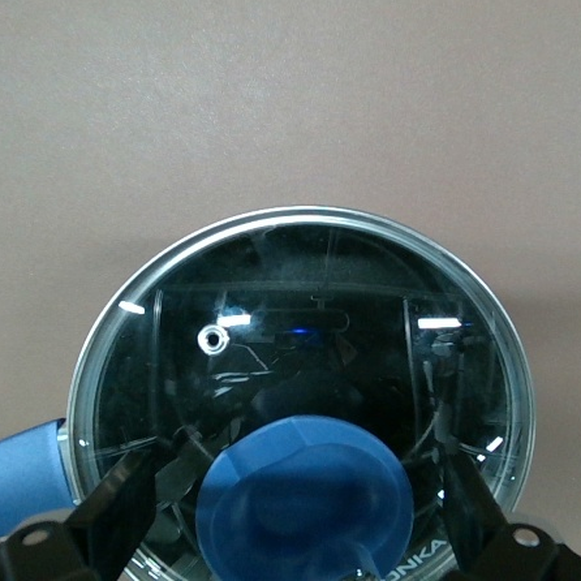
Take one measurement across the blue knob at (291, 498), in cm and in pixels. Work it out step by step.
Actual span ≈ 5.9 cm
Endpoints: (198, 498), (412, 498)
Apparent span = 412 - 198 = 214 px
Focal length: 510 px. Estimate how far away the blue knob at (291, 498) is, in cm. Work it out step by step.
Depth = focal length * actual span / apparent span = 510 * 5.9 / 214 = 14.1 cm
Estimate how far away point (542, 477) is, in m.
0.288
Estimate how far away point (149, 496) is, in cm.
14.7
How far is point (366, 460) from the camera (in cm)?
13.9
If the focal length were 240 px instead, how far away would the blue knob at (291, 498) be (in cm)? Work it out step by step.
Depth = focal length * actual span / apparent span = 240 * 5.9 / 214 = 6.6 cm
